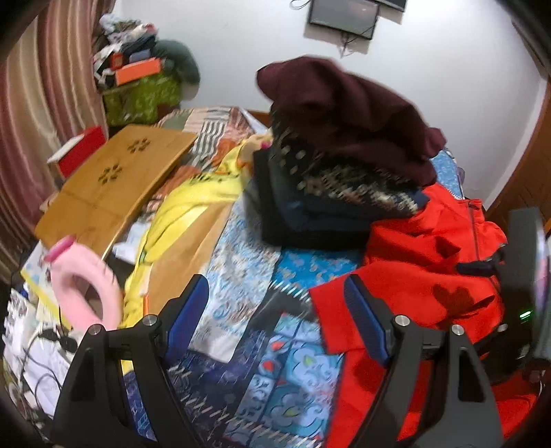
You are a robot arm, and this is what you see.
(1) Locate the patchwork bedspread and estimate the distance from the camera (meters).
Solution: (241, 262), 0.300 meters
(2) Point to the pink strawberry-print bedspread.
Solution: pink strawberry-print bedspread not visible
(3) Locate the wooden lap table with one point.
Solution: (114, 179)
